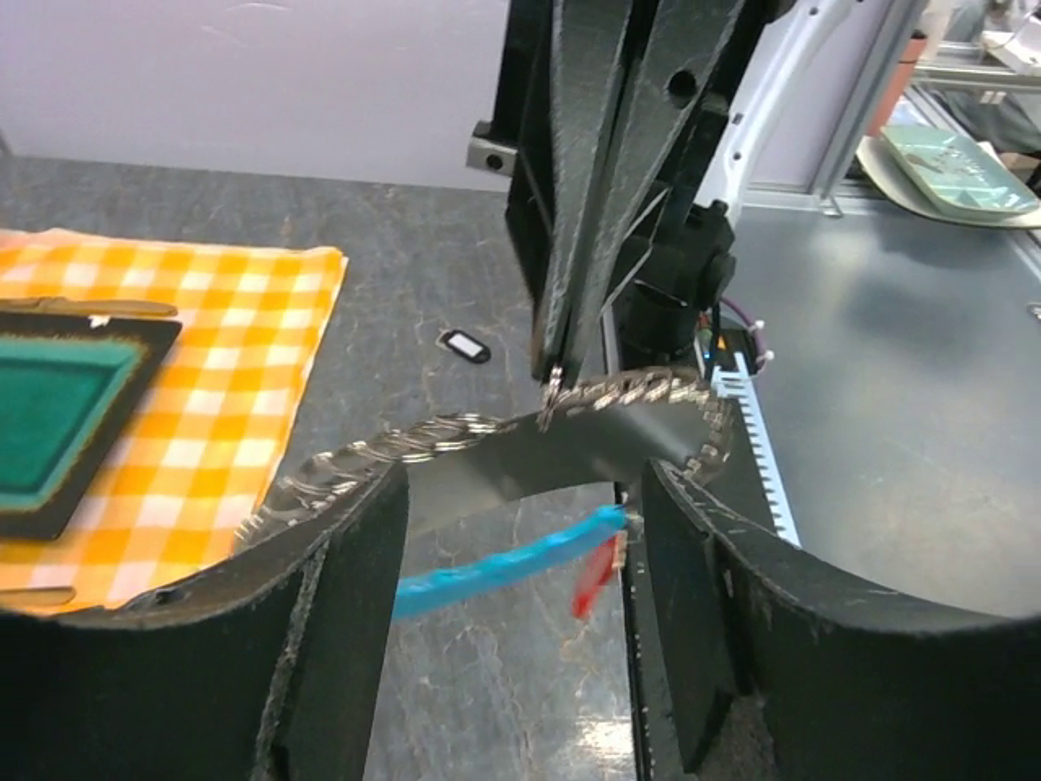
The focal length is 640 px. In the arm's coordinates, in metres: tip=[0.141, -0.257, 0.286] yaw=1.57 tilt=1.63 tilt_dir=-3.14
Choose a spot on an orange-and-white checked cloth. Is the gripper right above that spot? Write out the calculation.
Orange-and-white checked cloth: at (189, 467)
Where the gripper would land: (507, 765)
Gap right in the image ≈ -0.235 m
Gap up in the image ≈ 0.185 m
Image right, in the arm's axes = (cos(yaw), sin(yaw)) = (cos(1.57), sin(1.57)) = (0.001, 1.000)
Image up, in the arm's axes = (-sin(yaw), cos(yaw)) = (-1.000, 0.001)
Move = gap right × image right + gap up × image up = -0.235 × (0.001, 1.000) + 0.185 × (-1.000, 0.001) = (-0.185, -0.235) m
Goal = tip + move = (0.141, -0.257) + (-0.185, -0.235) = (-0.044, -0.492) m
Distance to move = √((-0.185)² + (-0.235)²) = 0.299 m
Lined up (within 0.02 m)? 0.299 ≥ 0.02, so no
